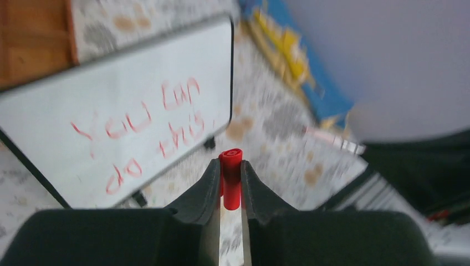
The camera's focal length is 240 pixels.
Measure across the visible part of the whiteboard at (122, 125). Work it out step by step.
Real size ≈ 29.5 cm
Opposite edges: (21, 162), (231, 87)
Size in the image = sqrt((231 - 21)^2 + (162 - 87)^2) = 223 px
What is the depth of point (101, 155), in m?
0.283
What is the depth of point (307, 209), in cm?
53.5
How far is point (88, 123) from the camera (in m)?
0.251
